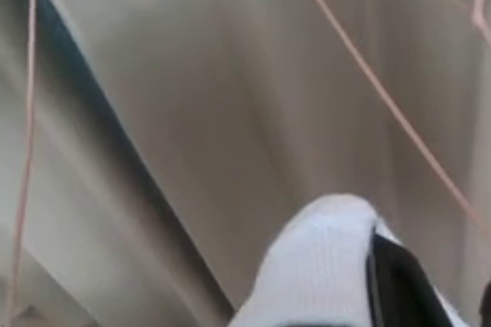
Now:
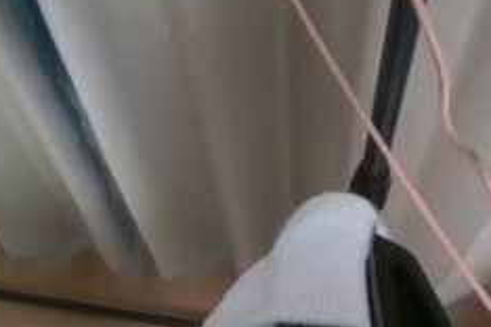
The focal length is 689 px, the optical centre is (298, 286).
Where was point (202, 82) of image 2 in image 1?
[309, 193]
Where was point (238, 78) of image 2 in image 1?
[343, 183]
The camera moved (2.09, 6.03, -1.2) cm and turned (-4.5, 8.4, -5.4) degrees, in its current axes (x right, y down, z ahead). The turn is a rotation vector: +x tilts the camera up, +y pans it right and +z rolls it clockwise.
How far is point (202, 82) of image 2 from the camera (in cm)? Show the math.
Same point in image 1: (309, 193)
Lens distortion: small
Corrected for the turn = (309, 193) rotated by (4.5, -8.4, 5.4) degrees = (219, 133)
Shift in y = 133 - 82 = 51 px
Pixels from centre = 133 - 286 = -153 px
Depth = (focal length * move down - pixels from centre * move ahead) / shift = (689 * 6.03 - (-153) * (-1.2)) / 51 = (4154.67 - 183.6) / 51 = 3971.07 / 51 = 77.9 cm
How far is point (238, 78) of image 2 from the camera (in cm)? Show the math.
Same point in image 1: (343, 183)
Lens distortion: small
Corrected for the turn = (343, 183) rotated by (4.5, -8.4, 5.4) degrees = (254, 127)
Shift in y = 127 - 78 = 49 px
Pixels from centre = 127 - 286 = -159 px
Depth = (focal length * move down - pixels from centre * move ahead) / shift = (689 * 6.03 - (-159) * (-1.2)) / 49 = (4154.67 - 190.8) / 49 = 3963.87 / 49 = 80.9 cm
